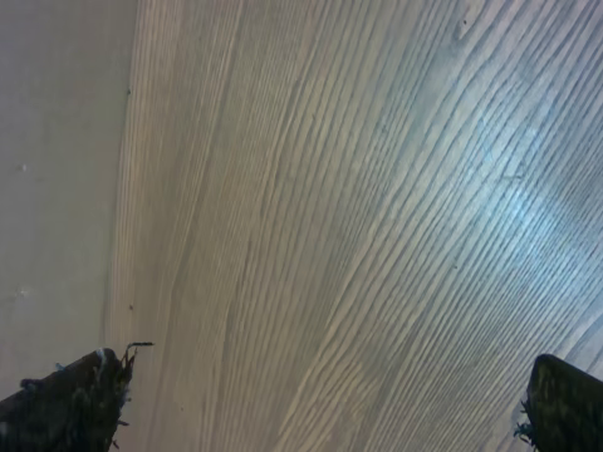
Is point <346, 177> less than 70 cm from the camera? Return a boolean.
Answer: true
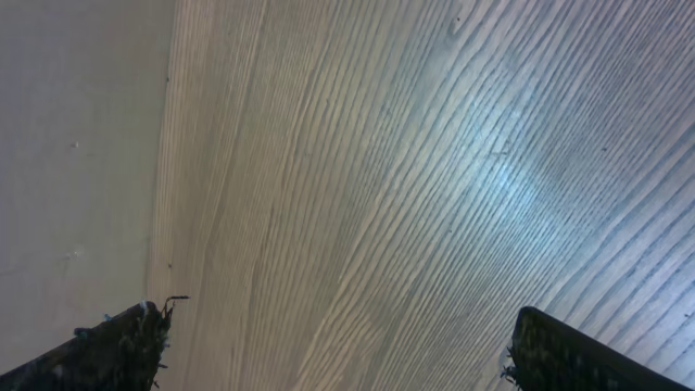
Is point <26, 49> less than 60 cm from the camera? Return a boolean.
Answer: true
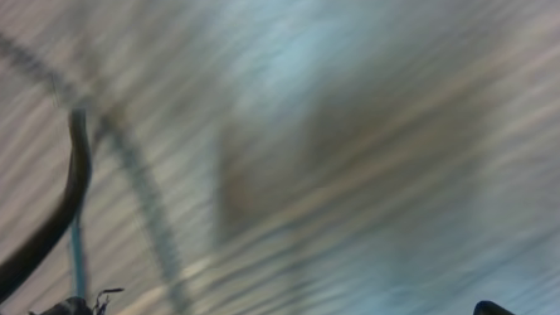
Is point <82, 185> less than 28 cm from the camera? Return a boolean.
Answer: true
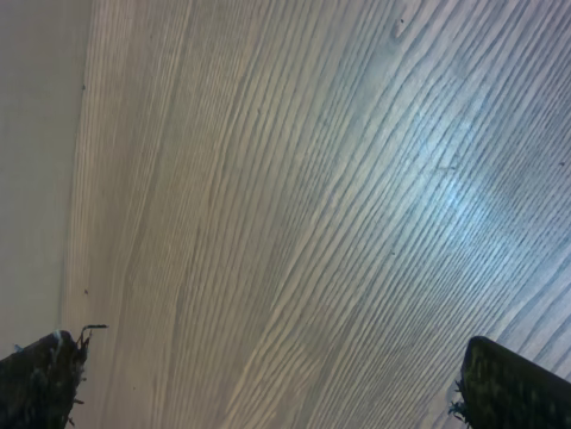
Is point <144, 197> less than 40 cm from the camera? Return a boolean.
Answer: false
